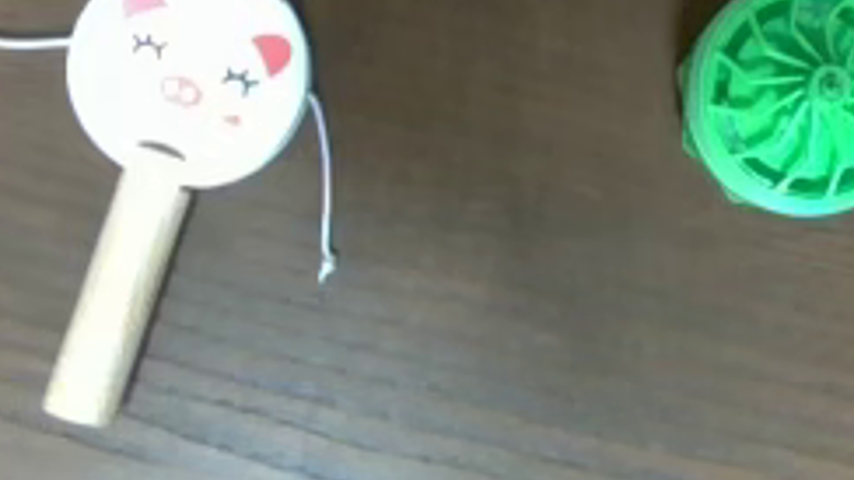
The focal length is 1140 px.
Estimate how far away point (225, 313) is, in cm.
25.2
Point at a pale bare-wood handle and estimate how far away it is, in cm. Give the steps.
Position in the image: (145, 215)
Endpoints: (74, 423), (162, 168)
Apparent span = √((162 - 74)² + (423 - 168)²) = 270 px
Actual span ≈ 5.7 cm
Distance from the camera = focal length × actual span / apparent span = 1140 × 5.7 / 270 = 24.1 cm
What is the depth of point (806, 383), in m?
0.27
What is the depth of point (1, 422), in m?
0.25
